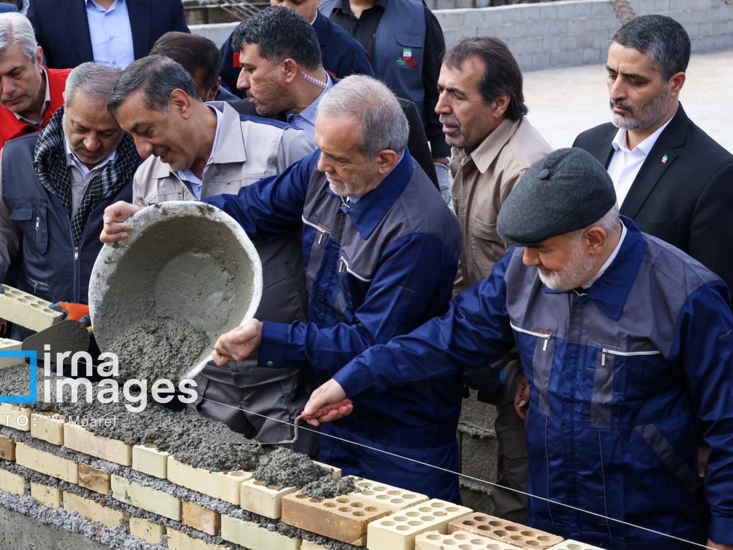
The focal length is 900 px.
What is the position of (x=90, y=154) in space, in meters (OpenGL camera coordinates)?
(-1.06, 0.46, -3.44)

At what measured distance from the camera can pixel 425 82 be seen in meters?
5.67

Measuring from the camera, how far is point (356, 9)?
571 cm

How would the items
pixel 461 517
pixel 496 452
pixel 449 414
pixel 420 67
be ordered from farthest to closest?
1. pixel 420 67
2. pixel 496 452
3. pixel 449 414
4. pixel 461 517

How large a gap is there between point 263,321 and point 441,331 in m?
0.67

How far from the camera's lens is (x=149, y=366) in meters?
2.97

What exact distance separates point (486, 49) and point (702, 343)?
1508 millimetres

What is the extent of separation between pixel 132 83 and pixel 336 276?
102 centimetres

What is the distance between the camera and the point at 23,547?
3.18m

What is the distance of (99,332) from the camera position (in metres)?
3.04

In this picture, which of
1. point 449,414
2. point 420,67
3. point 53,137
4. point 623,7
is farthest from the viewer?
point 623,7

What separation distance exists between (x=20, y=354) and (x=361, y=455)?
1348 mm

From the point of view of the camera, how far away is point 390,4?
564cm

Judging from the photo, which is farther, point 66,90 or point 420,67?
point 420,67

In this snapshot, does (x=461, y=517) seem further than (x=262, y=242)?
No

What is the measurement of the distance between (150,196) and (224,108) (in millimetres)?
436

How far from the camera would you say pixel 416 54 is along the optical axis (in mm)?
5561

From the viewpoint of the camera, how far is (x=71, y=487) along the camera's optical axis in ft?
9.87

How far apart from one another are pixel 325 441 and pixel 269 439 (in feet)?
0.90

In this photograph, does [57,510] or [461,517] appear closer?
[461,517]

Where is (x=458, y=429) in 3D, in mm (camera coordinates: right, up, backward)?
(437, -733, -4258)

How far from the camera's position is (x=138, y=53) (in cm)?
480

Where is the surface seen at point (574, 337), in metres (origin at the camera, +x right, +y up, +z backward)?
(0.57, -0.17, -2.47)
